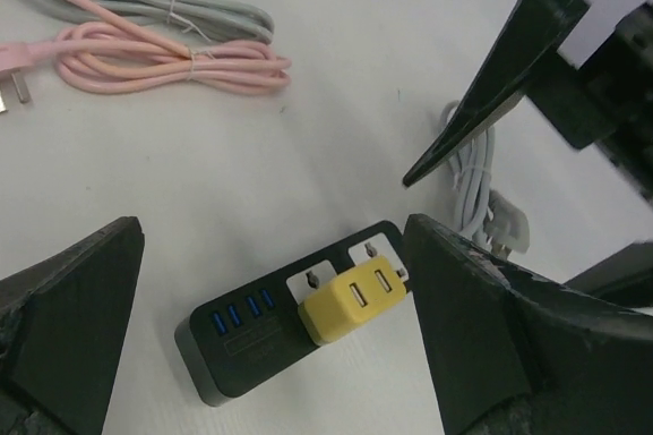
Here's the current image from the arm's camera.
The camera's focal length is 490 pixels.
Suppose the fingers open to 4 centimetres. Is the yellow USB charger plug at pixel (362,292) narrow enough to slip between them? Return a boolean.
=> True
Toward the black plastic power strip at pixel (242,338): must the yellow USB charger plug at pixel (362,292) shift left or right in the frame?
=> left
